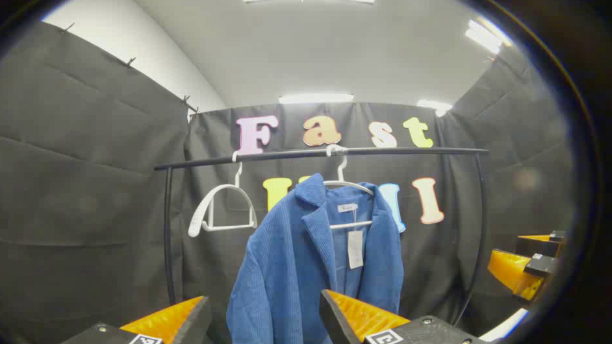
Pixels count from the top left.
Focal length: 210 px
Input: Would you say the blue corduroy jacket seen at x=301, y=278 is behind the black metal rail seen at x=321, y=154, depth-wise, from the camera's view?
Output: no
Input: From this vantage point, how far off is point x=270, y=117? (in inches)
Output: 59.8
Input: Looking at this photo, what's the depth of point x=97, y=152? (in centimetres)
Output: 61.5
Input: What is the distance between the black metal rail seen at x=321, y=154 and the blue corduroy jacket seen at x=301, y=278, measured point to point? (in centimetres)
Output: 34.9
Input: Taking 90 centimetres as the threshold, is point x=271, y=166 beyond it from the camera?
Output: yes
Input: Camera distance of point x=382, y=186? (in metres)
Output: 1.258
